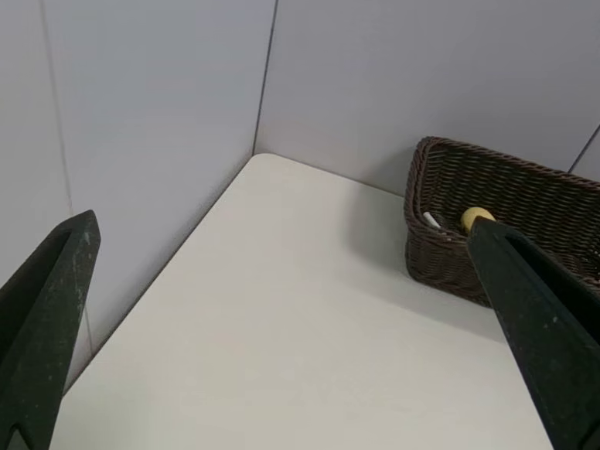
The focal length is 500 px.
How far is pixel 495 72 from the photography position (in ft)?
1.981

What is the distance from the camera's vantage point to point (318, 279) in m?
0.574

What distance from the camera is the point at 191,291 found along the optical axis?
0.521 m

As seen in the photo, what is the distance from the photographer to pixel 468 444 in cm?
45.2

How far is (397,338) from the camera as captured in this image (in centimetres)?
53.0

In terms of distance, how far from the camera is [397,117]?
669 millimetres

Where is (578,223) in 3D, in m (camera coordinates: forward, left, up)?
(0.657, -0.343, 0.001)

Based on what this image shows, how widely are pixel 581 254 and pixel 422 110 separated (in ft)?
0.902

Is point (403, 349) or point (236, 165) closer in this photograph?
point (403, 349)

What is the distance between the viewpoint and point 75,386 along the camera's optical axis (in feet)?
1.349

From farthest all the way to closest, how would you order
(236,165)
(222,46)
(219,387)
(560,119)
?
(236,165), (560,119), (222,46), (219,387)

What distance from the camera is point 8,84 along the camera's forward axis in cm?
24.8

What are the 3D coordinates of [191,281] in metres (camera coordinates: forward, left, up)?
(0.533, 0.119, -0.061)

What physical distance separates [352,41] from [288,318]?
1.142 ft

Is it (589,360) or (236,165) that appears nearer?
(589,360)

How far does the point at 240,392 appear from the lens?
1.451ft

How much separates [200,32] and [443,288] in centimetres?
38.1

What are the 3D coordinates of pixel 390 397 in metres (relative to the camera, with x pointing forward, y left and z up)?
(0.473, -0.083, -0.161)

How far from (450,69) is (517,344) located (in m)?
0.564

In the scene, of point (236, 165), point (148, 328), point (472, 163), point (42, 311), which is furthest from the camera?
point (236, 165)

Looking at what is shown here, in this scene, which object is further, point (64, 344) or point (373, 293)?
point (373, 293)

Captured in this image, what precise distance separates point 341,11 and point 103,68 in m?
0.369

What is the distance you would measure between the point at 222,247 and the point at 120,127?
0.782 ft
